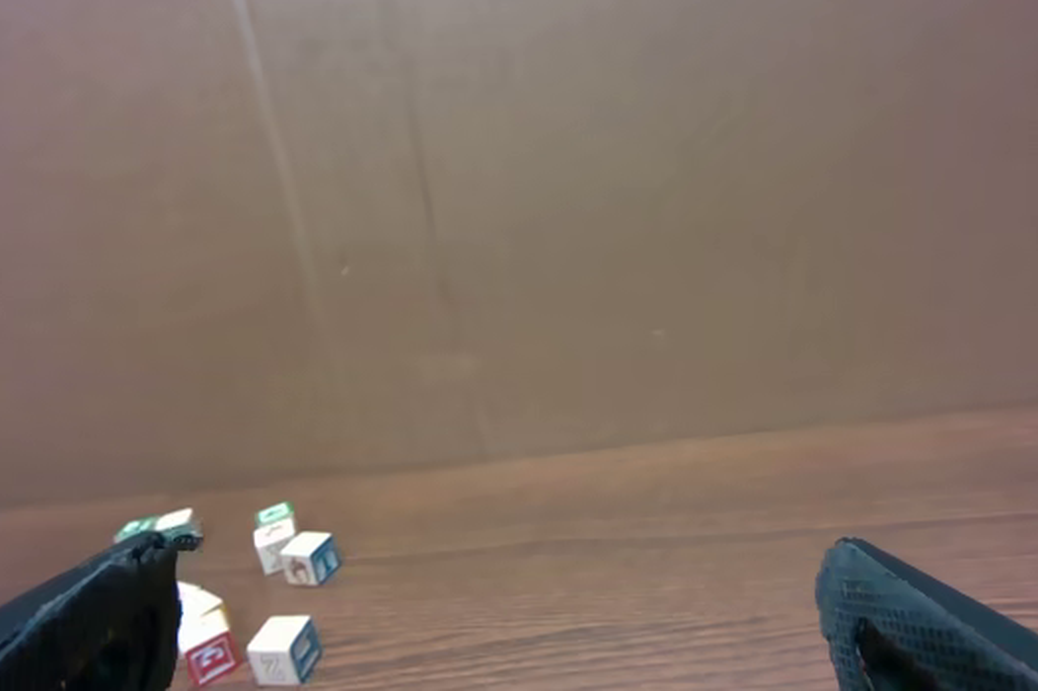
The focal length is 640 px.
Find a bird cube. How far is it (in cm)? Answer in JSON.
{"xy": [285, 650], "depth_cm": 40.1}
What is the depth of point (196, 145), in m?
0.636
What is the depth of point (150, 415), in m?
0.747
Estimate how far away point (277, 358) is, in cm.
68.9
